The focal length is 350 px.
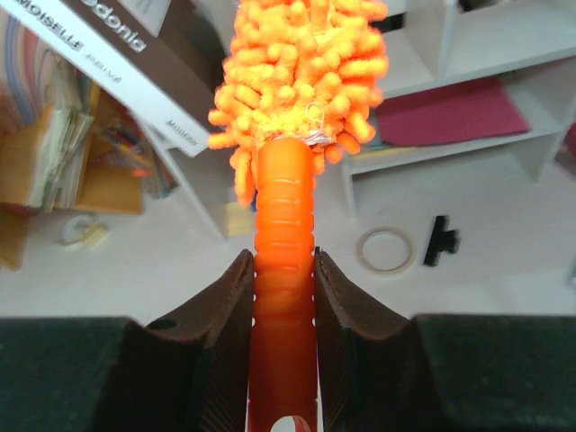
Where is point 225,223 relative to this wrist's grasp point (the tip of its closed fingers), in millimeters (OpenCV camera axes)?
(-120, -2, 535)

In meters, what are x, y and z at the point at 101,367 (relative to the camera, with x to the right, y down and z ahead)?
(-0.017, 0.014, 0.032)

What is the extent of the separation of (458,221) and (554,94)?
0.227m

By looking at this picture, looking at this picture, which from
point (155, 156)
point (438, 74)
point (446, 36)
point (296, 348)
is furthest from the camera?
point (155, 156)

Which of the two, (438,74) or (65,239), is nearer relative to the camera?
(438,74)

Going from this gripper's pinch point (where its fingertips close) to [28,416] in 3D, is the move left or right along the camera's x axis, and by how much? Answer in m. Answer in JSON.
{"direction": "left", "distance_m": 0.020}

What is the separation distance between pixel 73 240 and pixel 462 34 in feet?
2.693

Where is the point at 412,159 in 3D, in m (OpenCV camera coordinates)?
(0.189, -0.085, 0.537)

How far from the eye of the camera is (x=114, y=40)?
329 mm

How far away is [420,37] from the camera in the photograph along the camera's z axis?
17.98 inches

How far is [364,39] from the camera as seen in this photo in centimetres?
15.0

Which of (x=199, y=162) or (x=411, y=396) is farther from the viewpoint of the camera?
(x=199, y=162)

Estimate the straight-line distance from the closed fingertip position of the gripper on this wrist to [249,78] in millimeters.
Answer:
79

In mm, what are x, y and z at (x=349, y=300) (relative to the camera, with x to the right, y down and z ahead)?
(16, 22, 91)

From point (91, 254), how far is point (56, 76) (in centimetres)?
34.5

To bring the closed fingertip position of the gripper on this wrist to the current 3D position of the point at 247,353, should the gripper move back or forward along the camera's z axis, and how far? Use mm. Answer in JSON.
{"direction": "back", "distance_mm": 41}

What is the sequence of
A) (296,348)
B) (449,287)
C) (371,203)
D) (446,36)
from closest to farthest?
(296,348) < (446,36) < (449,287) < (371,203)

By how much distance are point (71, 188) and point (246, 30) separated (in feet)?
2.028

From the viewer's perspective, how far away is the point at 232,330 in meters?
0.080

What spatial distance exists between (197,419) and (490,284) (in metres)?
0.552

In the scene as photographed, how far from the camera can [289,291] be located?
0.421ft

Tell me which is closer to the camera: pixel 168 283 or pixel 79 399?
pixel 79 399

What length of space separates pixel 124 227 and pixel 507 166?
2.522 ft

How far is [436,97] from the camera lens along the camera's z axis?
22.82 inches

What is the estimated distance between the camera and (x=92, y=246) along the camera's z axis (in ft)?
2.450

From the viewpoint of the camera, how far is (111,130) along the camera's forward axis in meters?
0.685

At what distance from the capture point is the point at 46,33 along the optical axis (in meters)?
0.320
